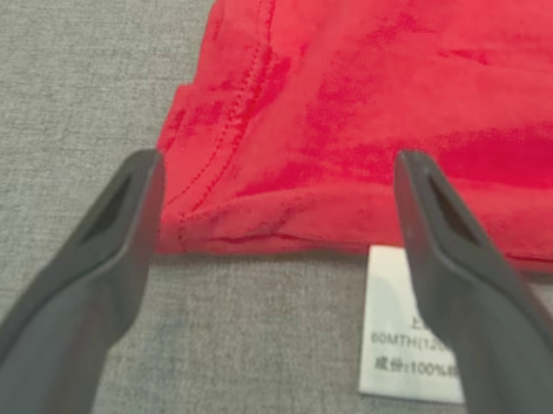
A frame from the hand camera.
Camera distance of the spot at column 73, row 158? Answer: 16.3cm
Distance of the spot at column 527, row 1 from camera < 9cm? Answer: nope
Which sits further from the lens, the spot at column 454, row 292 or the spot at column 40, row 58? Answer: the spot at column 40, row 58
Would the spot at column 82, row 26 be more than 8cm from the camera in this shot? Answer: yep
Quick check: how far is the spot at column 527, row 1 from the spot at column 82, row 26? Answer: 15.2cm
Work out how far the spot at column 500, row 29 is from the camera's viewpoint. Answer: 17.7cm
